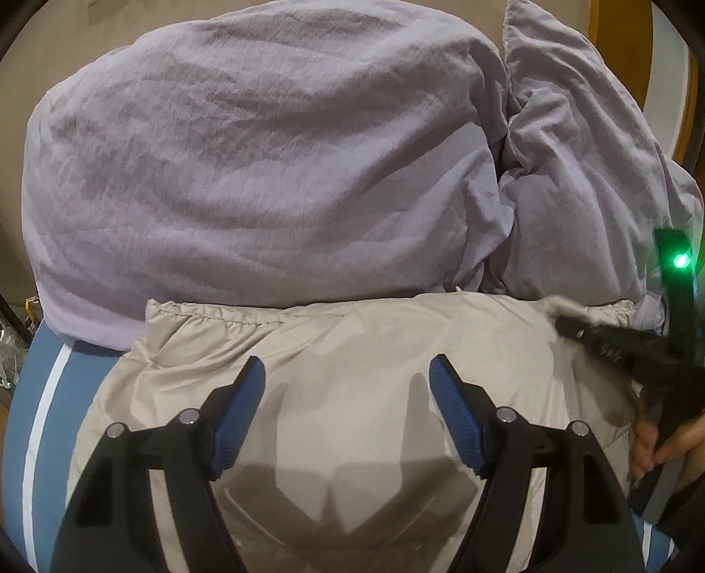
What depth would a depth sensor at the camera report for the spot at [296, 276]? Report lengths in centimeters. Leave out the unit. 20.3
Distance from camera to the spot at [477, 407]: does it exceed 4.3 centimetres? yes
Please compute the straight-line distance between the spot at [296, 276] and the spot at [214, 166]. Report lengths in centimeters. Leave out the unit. 10.0
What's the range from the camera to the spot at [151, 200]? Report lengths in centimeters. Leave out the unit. 16.0
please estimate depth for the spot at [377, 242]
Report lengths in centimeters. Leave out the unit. 20.9
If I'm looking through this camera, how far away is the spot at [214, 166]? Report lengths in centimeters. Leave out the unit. 15.9
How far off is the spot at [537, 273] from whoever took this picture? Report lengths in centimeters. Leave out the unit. 24.7
